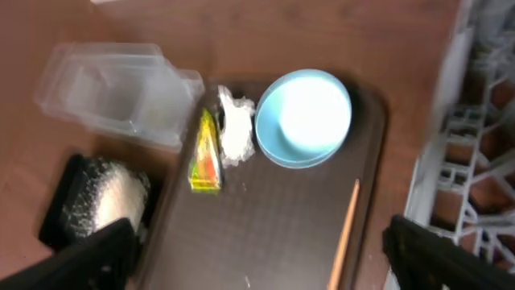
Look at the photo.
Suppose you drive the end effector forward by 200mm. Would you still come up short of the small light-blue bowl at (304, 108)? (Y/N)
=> Y
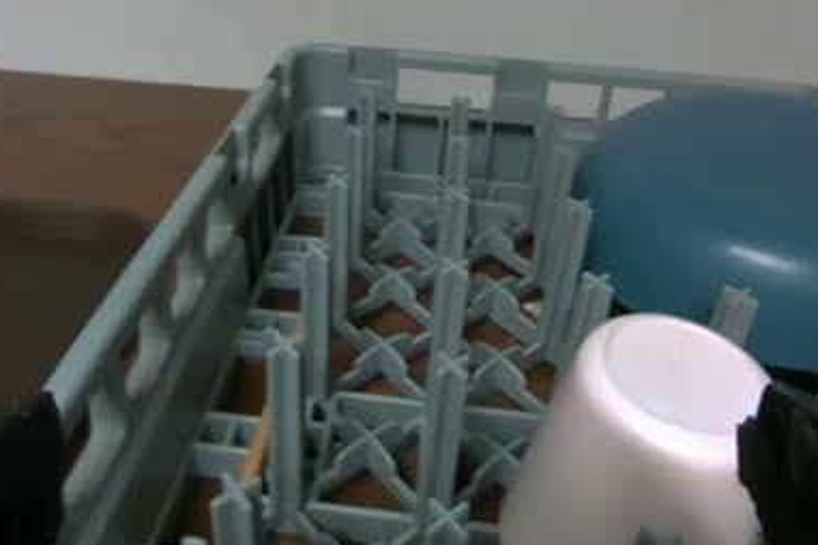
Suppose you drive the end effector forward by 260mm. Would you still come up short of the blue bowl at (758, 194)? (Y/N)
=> N
